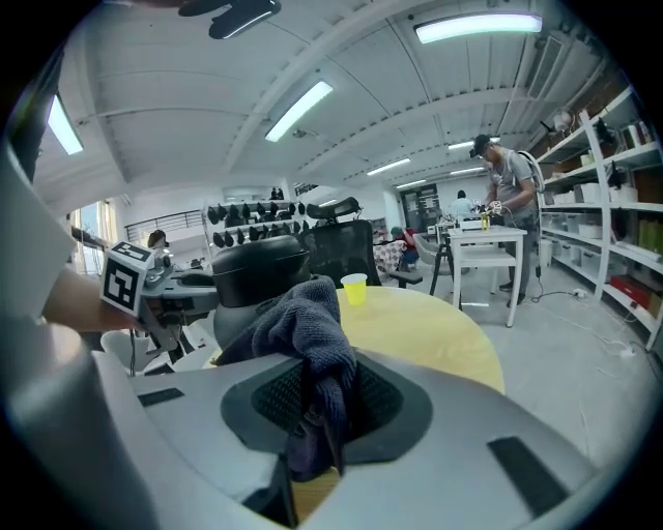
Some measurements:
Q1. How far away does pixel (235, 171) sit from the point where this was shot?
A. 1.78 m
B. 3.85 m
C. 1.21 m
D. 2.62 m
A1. D.

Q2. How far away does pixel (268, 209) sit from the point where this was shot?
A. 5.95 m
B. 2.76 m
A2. B.

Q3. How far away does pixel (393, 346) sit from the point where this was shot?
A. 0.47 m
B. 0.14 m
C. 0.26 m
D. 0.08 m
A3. C.

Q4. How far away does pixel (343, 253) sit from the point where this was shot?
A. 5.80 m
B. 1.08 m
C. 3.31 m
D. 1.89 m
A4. B.

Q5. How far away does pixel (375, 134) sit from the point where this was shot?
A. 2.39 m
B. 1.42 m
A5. A.

